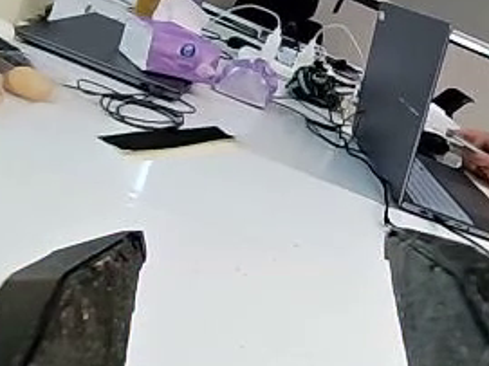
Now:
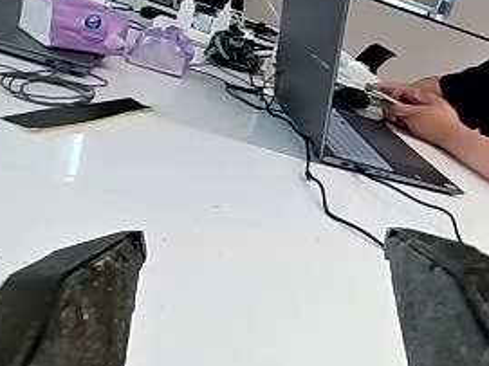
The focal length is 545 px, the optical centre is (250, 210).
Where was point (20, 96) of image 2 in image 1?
[117, 117]
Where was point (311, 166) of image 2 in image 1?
[389, 212]
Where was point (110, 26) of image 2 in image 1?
[204, 55]
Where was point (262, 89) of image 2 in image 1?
[341, 126]
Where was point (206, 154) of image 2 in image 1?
[285, 188]
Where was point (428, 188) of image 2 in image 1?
out of view
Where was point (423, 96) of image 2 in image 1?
out of view
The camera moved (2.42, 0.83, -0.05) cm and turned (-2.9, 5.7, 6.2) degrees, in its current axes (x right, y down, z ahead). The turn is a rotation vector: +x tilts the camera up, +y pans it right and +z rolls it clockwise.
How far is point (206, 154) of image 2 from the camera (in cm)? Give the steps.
Match in image 1: (285, 188)
Lens distortion: small
Corrected for the turn = (285, 188) rotated by (2.9, -5.7, -6.2) degrees = (227, 160)
Disparity in x = 227 - 206 = 21 px
Pixels from centre = 227 - 250 = -23 px
Depth = (focal length * move right - pixels from centre * move ahead) / disparity = (545 * 2.42 - (-23) * (-0.05)) / 21 = (1318.9 - 1.15) / 21 = 1317.75 / 21 = 62.8 cm
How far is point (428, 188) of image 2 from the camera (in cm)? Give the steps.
Match in image 1: out of view, so can't triangulate
Estimated depth ≈ 79.7 cm
